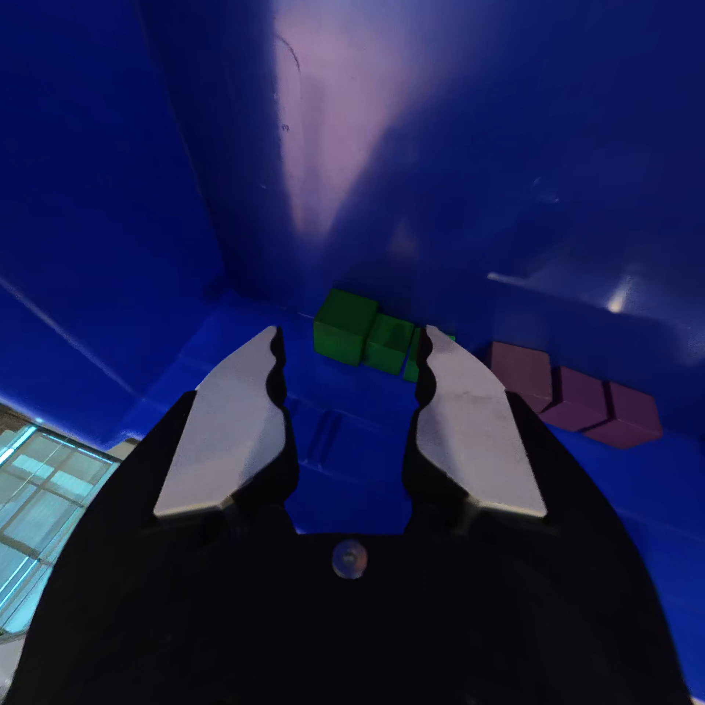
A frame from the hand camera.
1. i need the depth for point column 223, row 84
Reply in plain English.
The depth is 9.5 centimetres.
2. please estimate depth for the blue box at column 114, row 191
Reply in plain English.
That's 9.9 centimetres.
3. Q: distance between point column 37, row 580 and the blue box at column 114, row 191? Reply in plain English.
It comes to 585.3 centimetres.
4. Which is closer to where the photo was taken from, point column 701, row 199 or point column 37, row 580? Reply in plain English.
Looks like point column 701, row 199.
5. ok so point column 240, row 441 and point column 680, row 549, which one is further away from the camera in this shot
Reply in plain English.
Point column 680, row 549, I'd say.
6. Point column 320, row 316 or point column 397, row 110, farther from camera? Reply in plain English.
Point column 320, row 316, I'd say.
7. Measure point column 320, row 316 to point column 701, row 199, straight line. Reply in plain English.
It's about 12.5 centimetres.
